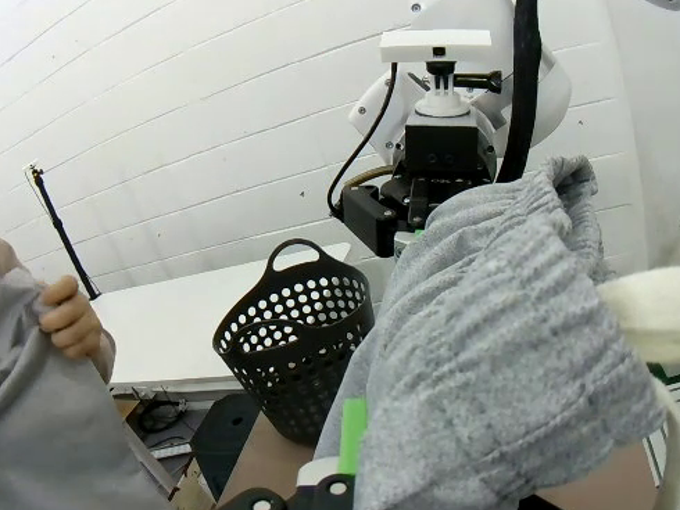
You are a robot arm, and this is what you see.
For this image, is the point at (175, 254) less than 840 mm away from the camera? no
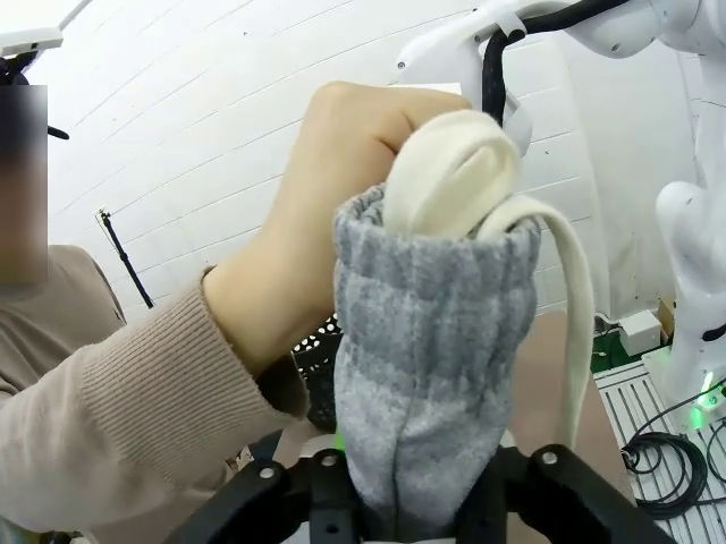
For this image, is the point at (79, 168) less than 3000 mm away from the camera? yes
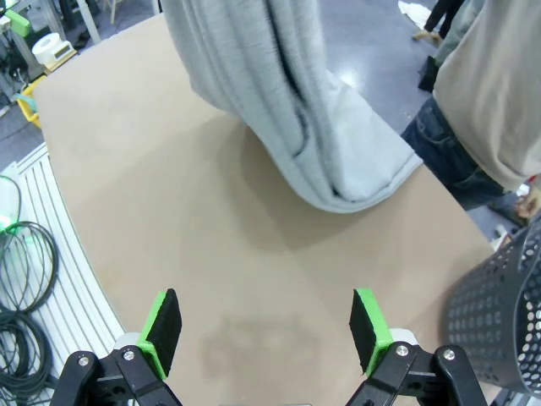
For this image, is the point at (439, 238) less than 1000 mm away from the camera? yes
